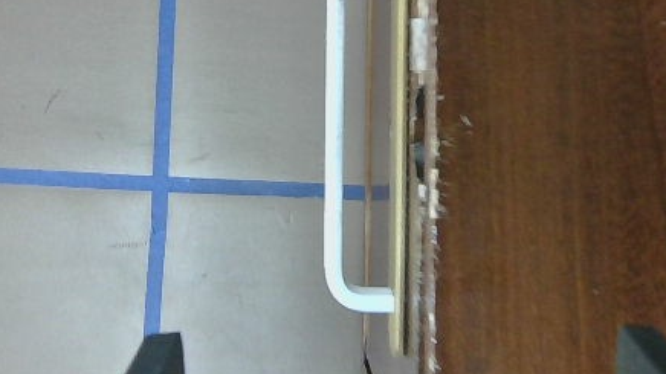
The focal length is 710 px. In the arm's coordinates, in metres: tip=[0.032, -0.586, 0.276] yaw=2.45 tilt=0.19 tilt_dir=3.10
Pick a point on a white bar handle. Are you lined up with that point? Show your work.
White bar handle: at (358, 298)
Going straight down, the gripper lands at: (292, 180)
Error right in the image ~ 0.017 m
Error up in the image ~ -0.034 m
Image right, in the arm's axes = (cos(yaw), sin(yaw)) = (cos(2.45), sin(2.45)) = (-0.770, 0.638)
Image up, in the arm's axes = (-sin(yaw), cos(yaw)) = (-0.638, -0.770)
Move = error right * image right + error up * image up = 0.017 * (-0.770, 0.638) + (-0.034) * (-0.638, -0.770) = (0.009, 0.037) m
Goal = tip + move = (0.032, -0.586) + (0.009, 0.037) = (0.041, -0.549) m
Distance to move = sqrt(0.009**2 + 0.037**2) = 0.038 m
Lined up (within 0.02 m)? 0.038 >= 0.02, so no
